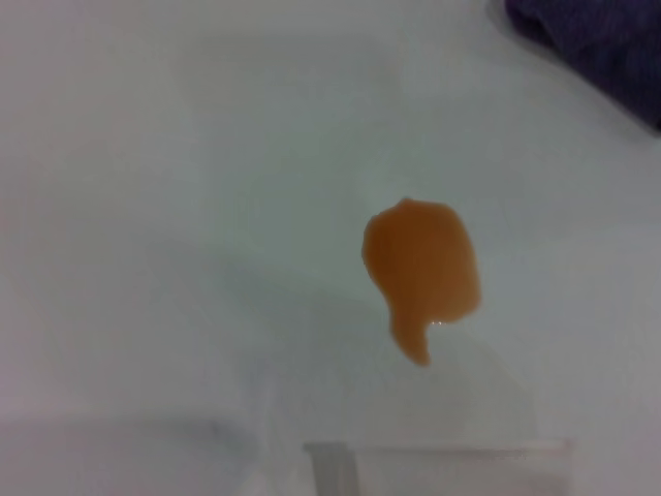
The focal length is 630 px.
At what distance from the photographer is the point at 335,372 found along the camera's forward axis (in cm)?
25.0

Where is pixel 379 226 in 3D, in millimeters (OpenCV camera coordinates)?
(25, -11, 280)

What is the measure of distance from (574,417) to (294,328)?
11.9 cm

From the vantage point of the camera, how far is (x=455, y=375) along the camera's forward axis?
256 millimetres

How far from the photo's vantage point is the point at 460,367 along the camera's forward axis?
0.258 metres

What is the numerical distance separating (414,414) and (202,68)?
0.611 feet

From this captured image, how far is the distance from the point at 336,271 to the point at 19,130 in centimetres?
15.0

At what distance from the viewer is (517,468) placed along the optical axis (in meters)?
0.244

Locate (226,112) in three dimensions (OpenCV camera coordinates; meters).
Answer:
(-0.045, -0.065, 0.294)

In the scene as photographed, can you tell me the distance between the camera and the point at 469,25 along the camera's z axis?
0.338m

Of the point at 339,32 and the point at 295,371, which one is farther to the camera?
the point at 339,32

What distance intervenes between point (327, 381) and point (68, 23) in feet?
0.686

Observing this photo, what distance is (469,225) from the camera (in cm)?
28.6

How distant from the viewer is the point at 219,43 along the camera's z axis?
0.310m

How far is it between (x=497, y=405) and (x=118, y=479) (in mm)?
146

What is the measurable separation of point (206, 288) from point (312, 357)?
52 mm

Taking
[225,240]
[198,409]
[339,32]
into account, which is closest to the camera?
[198,409]

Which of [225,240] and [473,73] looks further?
[473,73]

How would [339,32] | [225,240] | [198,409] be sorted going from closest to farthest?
1. [198,409]
2. [225,240]
3. [339,32]

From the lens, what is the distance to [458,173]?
29.8 cm

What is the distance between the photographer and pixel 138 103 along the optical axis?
28.9 centimetres

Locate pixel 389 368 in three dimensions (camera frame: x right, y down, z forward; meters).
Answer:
(0.027, 0.047, 0.254)

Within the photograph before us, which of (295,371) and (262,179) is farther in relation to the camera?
(262,179)
